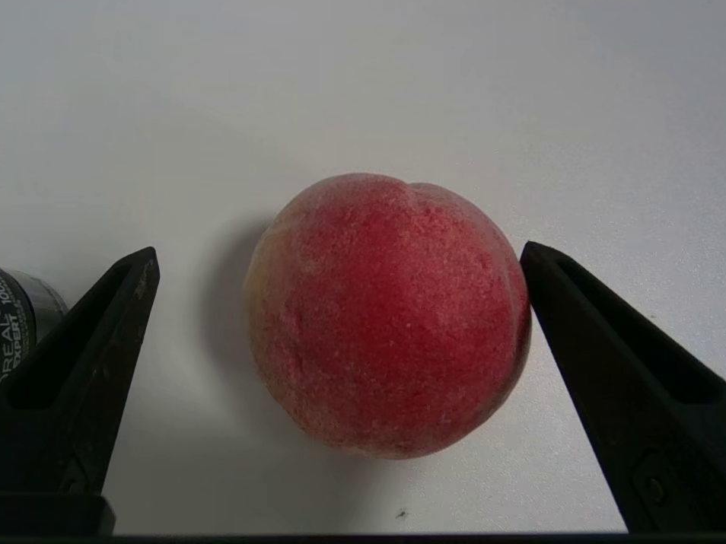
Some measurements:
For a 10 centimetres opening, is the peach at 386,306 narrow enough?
Yep.
